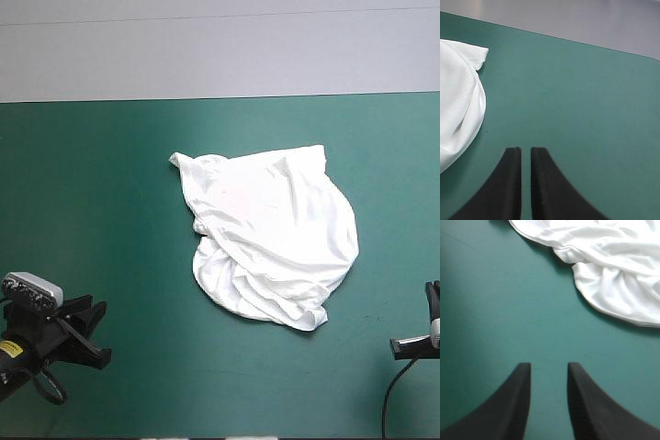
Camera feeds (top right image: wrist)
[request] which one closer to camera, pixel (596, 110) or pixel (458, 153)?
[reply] pixel (458, 153)
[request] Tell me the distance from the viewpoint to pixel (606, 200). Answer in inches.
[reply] 13.0
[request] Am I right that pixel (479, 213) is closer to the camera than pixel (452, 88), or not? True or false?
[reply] True.
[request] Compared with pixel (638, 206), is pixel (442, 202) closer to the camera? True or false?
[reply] True.
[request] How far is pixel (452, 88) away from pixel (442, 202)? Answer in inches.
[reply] 6.0
